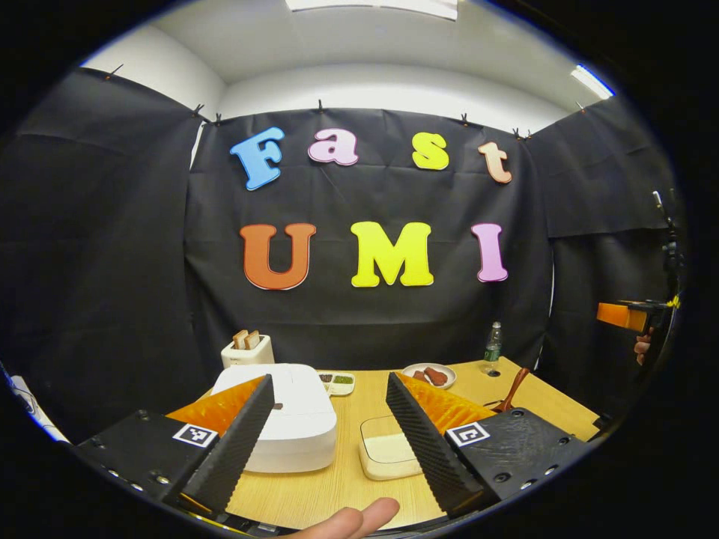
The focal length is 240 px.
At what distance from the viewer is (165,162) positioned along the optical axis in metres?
0.646

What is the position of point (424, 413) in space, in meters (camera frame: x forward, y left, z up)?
(0.085, -0.030, -0.072)

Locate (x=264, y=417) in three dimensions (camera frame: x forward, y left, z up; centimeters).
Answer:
(10.4, 5.2, -9.7)

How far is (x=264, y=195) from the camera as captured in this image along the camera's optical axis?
91.8 centimetres

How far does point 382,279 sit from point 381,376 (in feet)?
1.413

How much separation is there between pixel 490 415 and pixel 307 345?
36.33 inches

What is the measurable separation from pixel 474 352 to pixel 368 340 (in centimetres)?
52.7

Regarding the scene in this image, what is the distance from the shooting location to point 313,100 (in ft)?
3.053

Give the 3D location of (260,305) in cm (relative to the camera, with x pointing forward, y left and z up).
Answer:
(89.3, 39.8, -16.7)

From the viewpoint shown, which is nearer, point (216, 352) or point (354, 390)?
point (354, 390)

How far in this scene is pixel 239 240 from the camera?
35.35 inches

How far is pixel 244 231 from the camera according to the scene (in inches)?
35.53

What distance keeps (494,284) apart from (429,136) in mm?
863

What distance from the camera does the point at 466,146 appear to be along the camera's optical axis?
99.6 centimetres

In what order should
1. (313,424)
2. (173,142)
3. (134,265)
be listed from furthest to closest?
1. (173,142)
2. (134,265)
3. (313,424)

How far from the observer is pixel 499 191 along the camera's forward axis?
99.1 cm

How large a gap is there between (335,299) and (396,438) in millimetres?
635

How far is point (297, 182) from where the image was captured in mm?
937

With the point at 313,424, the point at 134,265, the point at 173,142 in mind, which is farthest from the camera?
the point at 173,142

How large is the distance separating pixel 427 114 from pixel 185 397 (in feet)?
6.386

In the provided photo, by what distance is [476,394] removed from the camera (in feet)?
1.945

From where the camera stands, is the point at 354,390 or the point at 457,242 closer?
the point at 354,390
